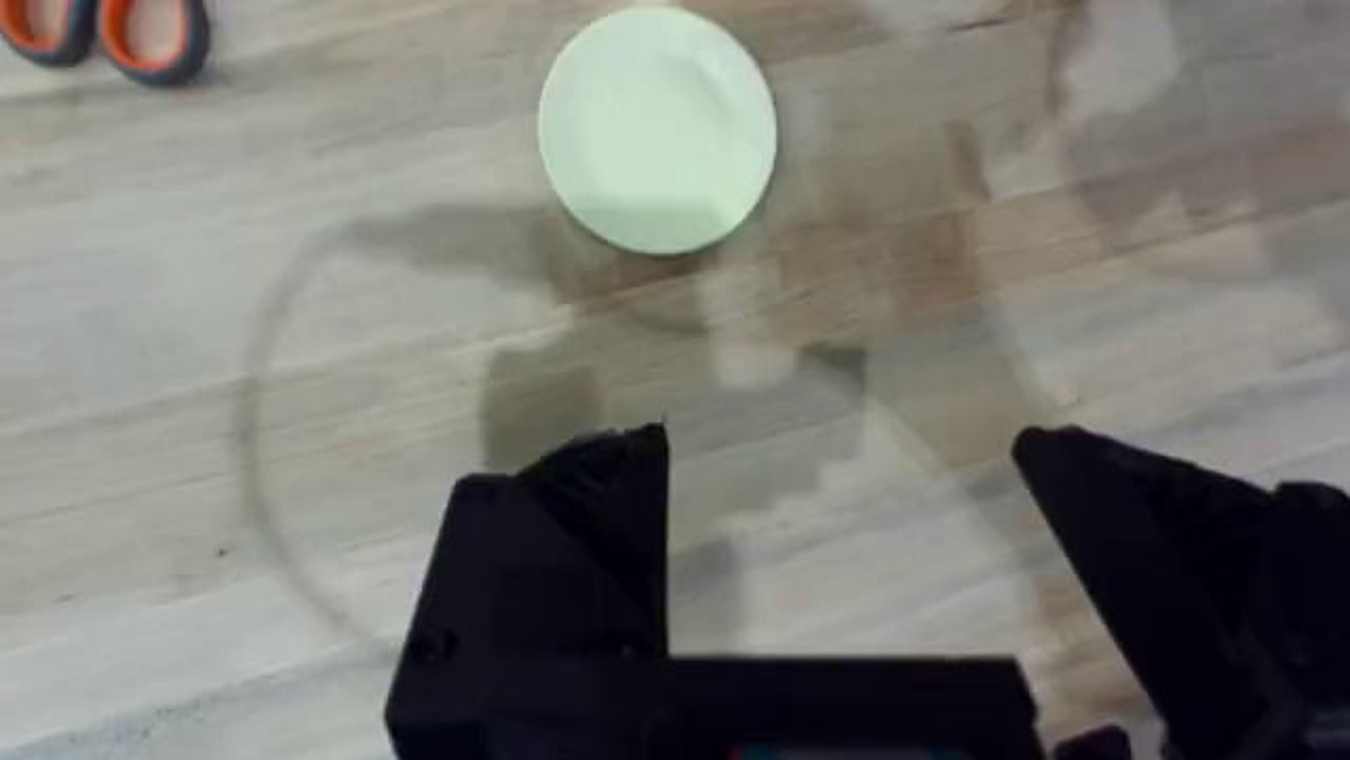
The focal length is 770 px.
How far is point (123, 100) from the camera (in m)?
0.332
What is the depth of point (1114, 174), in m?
0.420
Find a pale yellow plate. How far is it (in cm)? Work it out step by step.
Pixel: (657, 129)
Endpoints: (536, 130), (777, 130)
Size in pixels = 777 - 536 = 241 px
Physical size ≈ 11.6 cm
Depth = focal length * physical size / size in pixels = 770 * 11.6 / 241 = 37.1 cm
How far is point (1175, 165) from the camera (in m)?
0.426
